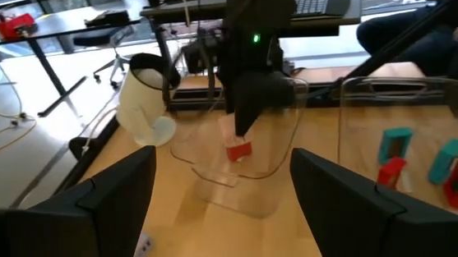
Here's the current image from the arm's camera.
If the blue block at <400, 133> slid a bit leftward in the camera's view, would the room between it and the gripper become smaller or larger?
A. larger
B. smaller
=> B.
Does a leftward nudge carry the blue block at <400, 133> away from the centre or toward the centre of the image?
A. toward the centre
B. away from the centre
=> A.
